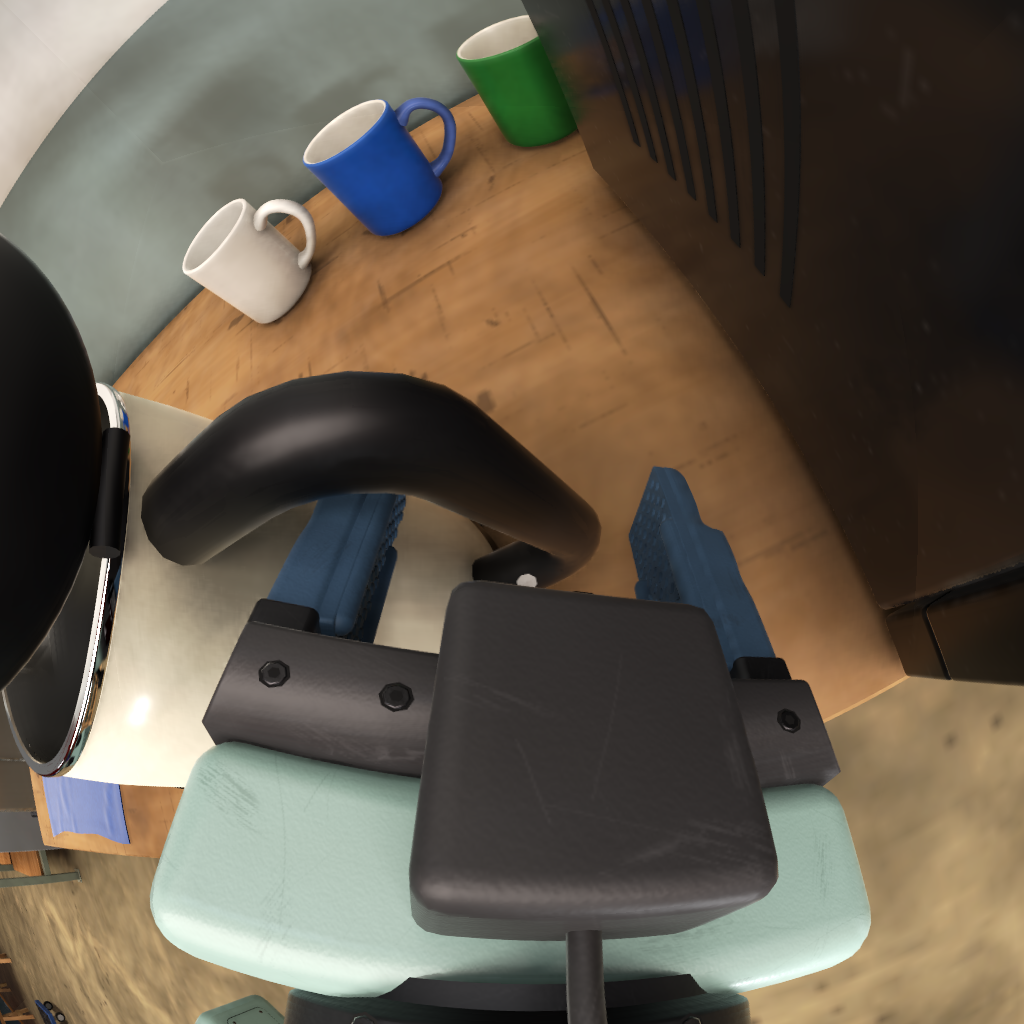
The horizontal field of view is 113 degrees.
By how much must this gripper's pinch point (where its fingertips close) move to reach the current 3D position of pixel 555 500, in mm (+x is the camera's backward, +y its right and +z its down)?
(18, 7, 5)

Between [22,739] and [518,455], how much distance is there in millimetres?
178

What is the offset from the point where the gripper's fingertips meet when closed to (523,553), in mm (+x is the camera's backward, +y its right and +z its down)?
(-46, 0, 25)

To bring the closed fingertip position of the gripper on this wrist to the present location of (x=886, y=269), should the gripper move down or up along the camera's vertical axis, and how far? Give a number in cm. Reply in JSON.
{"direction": "up", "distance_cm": 4.5}

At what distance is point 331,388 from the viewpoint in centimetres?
8.6

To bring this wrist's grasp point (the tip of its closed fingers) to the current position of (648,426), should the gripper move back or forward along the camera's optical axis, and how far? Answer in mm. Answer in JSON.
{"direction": "forward", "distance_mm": 98}

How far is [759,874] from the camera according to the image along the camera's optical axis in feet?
0.105

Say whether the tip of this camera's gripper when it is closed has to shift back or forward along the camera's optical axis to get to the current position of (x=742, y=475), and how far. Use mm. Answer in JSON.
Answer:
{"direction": "forward", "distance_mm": 73}

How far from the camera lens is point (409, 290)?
35.2cm

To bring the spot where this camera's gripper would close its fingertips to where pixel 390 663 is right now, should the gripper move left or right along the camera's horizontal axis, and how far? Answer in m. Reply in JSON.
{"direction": "left", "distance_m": 0.022}

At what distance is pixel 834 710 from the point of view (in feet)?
0.613

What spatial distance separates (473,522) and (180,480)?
0.596 feet

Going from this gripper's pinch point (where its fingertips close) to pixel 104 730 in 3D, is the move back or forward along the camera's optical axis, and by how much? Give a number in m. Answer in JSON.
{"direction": "back", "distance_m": 0.072}

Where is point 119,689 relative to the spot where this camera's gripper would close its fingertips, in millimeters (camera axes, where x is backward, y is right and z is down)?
(71, -92, 48)

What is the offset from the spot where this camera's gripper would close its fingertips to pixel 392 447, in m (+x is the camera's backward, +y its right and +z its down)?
(0.069, -0.025, -0.003)

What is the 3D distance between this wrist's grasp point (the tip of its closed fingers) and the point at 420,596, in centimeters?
5.8

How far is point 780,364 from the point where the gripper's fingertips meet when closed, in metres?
0.119

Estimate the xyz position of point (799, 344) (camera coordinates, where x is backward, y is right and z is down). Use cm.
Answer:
(-15.5, 10.1, -5.9)

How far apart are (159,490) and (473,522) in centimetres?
18.0

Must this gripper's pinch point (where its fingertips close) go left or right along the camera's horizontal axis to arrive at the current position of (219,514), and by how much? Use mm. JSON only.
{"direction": "left", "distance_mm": 61}
